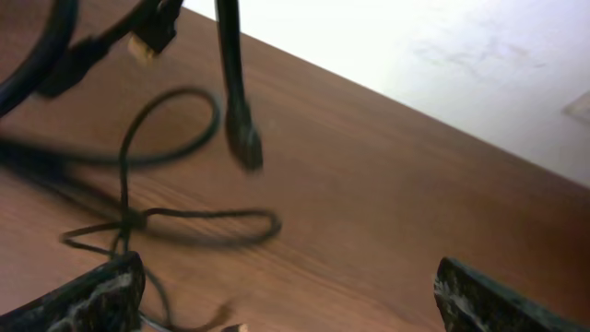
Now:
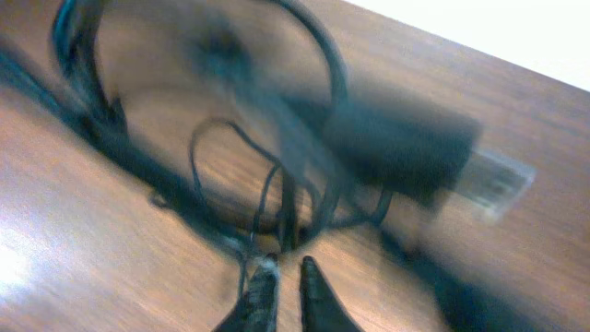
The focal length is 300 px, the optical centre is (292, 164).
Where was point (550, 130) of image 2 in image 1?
[427, 156]
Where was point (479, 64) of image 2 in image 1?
[373, 101]
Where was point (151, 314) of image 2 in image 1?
out of view
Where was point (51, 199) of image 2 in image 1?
out of view
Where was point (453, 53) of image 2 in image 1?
[352, 92]
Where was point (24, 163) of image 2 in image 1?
out of view
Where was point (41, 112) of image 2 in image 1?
out of view
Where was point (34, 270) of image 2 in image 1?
out of view
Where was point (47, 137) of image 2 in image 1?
out of view
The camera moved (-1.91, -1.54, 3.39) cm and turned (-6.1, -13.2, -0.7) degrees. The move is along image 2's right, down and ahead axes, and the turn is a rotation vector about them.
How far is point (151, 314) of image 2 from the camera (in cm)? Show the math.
In image 1: out of view, so can't triangulate
Depth ≈ 33.0 cm
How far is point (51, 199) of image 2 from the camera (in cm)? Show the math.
In image 1: out of view, so can't triangulate
Depth ≈ 37.7 cm
